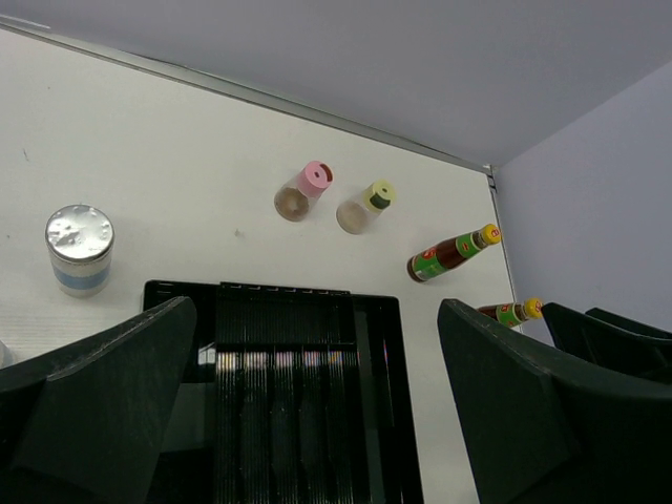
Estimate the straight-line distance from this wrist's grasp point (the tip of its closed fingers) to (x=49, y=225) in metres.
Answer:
0.354

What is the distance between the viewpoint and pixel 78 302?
50.2 centimetres

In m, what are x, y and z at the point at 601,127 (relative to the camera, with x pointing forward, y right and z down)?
(0.844, 0.559, -0.272)

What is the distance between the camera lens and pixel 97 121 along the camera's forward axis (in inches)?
23.28

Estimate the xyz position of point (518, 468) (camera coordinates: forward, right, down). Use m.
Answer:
(0.087, 0.040, 0.045)

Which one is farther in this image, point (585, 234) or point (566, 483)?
point (585, 234)

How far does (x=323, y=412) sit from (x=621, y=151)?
76.1 cm

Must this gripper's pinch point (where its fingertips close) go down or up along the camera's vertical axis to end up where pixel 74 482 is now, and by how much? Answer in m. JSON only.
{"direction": "down", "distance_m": 0.027}

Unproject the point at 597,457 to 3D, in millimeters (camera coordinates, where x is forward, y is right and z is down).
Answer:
(62, 41, 30)

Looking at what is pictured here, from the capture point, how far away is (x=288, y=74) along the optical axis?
731mm

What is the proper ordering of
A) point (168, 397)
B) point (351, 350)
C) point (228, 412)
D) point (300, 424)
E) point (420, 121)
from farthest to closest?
point (420, 121), point (351, 350), point (300, 424), point (228, 412), point (168, 397)

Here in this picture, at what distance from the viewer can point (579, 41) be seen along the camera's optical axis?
696mm

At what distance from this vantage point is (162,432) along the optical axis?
4.80 inches

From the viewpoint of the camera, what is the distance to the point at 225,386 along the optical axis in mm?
545

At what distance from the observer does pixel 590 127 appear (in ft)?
2.834

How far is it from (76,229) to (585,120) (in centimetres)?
96.6

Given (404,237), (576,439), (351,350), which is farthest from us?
(404,237)

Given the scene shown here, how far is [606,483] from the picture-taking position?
0.208 feet

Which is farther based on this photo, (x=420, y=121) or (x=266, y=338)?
(x=420, y=121)

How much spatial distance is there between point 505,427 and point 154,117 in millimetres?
683

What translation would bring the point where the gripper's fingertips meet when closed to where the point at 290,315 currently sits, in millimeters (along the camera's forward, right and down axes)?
(470, -58, 69)

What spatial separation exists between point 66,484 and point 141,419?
0.029 meters

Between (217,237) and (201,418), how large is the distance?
0.838 ft

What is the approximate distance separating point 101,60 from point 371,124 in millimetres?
504

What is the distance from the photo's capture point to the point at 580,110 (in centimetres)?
86.6

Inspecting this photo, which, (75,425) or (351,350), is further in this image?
(351,350)

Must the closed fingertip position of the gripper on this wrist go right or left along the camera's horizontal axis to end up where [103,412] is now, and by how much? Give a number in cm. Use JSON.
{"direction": "left", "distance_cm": 4.5}
